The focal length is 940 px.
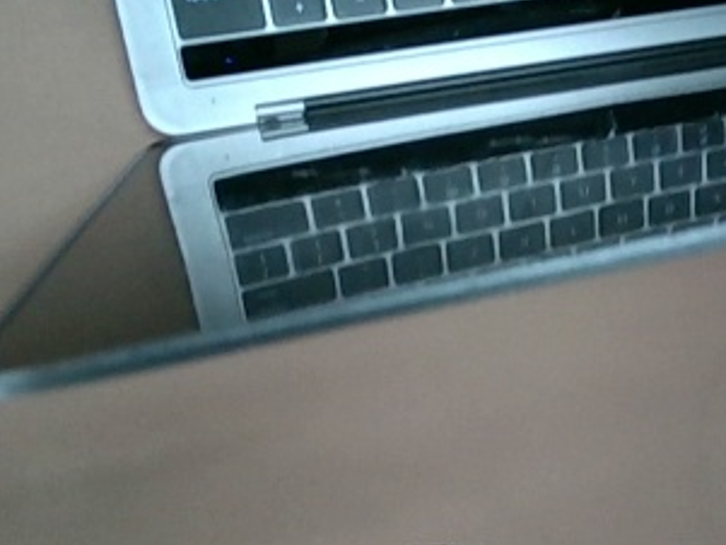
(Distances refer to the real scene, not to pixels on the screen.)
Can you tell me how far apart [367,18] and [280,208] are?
0.098 m

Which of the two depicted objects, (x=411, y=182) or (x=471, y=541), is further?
(x=471, y=541)

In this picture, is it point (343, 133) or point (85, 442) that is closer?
point (343, 133)

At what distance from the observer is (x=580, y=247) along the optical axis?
180 millimetres

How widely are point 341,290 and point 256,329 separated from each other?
0.021m

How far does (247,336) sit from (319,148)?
0.126 m

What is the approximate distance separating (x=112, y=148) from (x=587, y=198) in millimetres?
165

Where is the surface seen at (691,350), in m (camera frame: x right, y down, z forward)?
(0.128, 0.031, 0.352)

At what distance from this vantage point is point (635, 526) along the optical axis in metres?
0.372

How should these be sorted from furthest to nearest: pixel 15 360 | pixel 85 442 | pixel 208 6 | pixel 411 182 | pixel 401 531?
1. pixel 401 531
2. pixel 85 442
3. pixel 208 6
4. pixel 411 182
5. pixel 15 360

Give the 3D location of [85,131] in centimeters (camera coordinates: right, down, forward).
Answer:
(-8.4, -4.4, 30.4)

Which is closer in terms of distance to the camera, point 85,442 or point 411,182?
point 411,182

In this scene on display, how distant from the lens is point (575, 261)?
6.99 inches

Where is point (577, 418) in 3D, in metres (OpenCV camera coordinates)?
(0.083, 0.056, 0.354)

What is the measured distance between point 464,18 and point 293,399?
0.144 metres

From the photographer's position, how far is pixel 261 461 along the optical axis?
0.343 m

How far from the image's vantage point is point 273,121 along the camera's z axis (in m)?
0.305

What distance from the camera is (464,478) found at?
1.165ft

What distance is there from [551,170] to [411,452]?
0.504 ft

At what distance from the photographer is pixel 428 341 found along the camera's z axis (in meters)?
0.337

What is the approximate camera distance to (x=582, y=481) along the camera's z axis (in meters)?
0.362

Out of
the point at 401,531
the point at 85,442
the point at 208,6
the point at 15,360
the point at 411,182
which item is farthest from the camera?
the point at 401,531

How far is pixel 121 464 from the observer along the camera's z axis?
0.337 m
